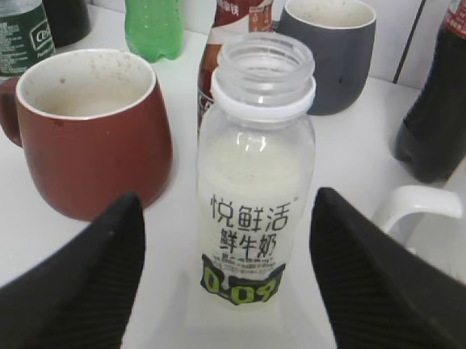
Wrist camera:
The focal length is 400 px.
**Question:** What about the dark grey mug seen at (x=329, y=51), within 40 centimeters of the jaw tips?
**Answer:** yes

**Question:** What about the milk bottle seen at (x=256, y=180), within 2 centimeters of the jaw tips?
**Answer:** no

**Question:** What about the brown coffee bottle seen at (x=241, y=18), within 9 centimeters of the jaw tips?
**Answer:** no

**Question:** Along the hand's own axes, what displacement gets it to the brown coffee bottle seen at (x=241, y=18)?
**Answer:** 0.9 centimeters to the right, then 4.3 centimeters up, then 13.6 centimeters forward

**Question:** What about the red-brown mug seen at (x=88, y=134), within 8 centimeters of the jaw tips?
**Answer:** no

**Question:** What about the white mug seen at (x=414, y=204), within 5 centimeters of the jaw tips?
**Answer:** no

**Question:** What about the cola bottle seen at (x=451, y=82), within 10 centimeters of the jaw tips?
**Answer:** no

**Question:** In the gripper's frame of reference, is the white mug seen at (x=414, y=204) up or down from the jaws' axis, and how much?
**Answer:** 3.1 centimeters down

